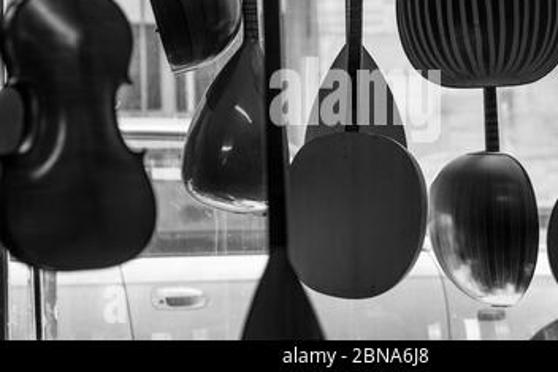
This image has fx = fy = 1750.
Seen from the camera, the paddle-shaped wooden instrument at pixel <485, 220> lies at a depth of 13 feet.
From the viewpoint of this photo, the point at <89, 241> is 10 feet away.
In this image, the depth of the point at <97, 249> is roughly 10 feet.
